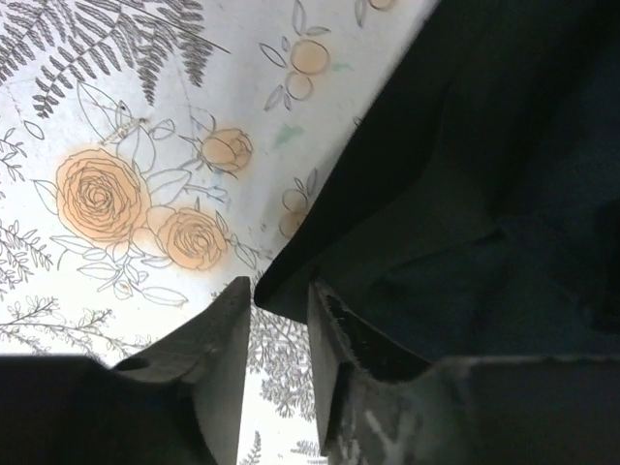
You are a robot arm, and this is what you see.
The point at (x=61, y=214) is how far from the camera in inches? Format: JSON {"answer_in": 6.6}
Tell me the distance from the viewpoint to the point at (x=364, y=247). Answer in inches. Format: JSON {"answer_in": 6.4}
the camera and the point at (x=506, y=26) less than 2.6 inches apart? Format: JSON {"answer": false}
